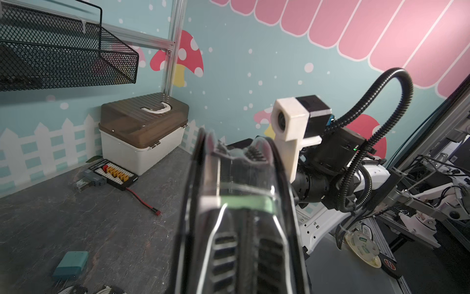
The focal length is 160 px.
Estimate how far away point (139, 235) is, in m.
0.472
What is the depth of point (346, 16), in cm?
52.0
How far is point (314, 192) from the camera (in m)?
0.236
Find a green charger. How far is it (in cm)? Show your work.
Pixel: (69, 268)
Edge pixels: (62, 259), (81, 271)
Size in the image = √((81 − 62)² + (271 − 259)²) = 22 px
True size ≈ 4.9 cm
Depth = focal length × true size ÷ size in the image = 160 × 4.9 ÷ 22 = 35.6 cm
